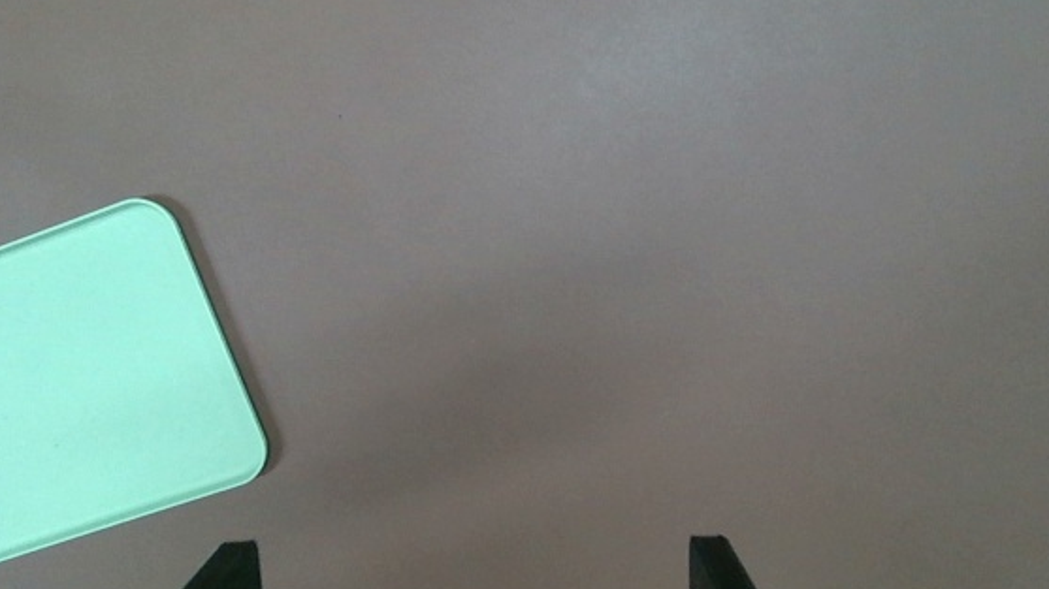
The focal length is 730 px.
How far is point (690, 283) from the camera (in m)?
0.603
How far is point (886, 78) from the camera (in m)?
0.569
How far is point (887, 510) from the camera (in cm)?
62.4
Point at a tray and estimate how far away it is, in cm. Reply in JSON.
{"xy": [87, 407], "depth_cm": 64.6}
